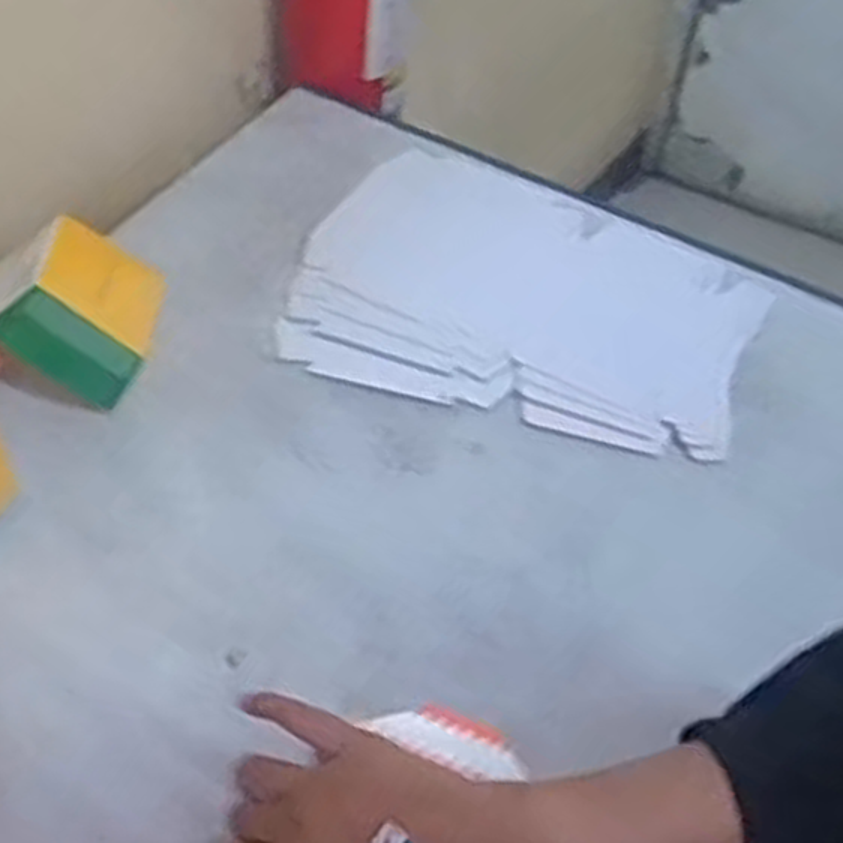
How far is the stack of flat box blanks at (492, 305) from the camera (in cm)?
89.3
